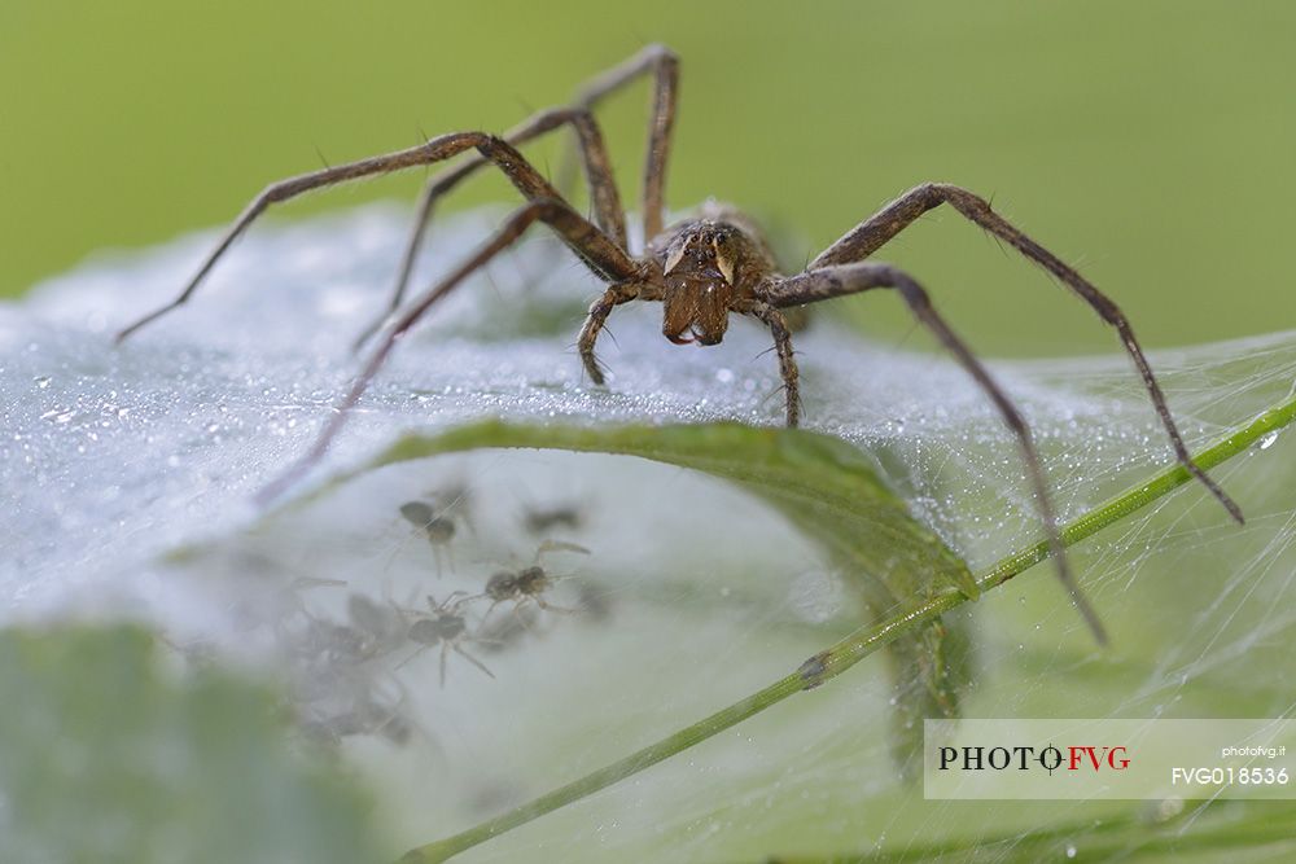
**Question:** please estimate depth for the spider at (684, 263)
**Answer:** Approximately 6.4 centimetres

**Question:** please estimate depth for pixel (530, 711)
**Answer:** Approximately 5.0 centimetres

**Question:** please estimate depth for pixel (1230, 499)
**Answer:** Approximately 5.4 centimetres

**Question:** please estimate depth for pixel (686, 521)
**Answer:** Approximately 5.6 centimetres

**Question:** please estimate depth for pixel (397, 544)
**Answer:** Approximately 4.8 centimetres

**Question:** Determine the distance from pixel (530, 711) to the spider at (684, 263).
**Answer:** Approximately 2.0 centimetres

